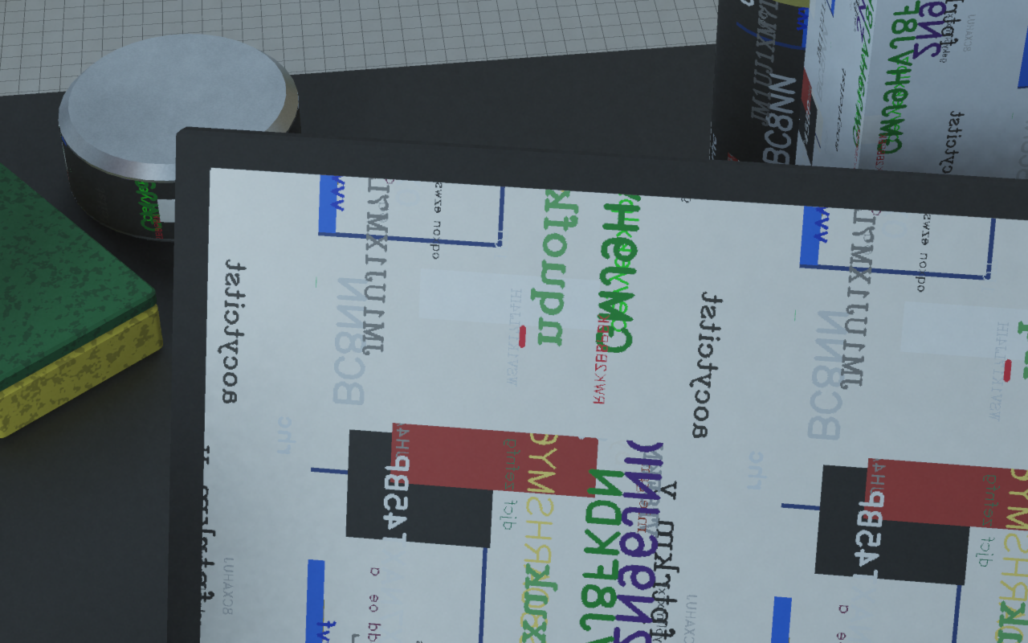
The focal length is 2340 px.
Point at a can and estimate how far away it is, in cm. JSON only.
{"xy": [147, 113], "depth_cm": 82.4}
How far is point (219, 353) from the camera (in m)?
0.60
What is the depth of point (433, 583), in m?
0.60
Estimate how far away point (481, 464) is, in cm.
59.6
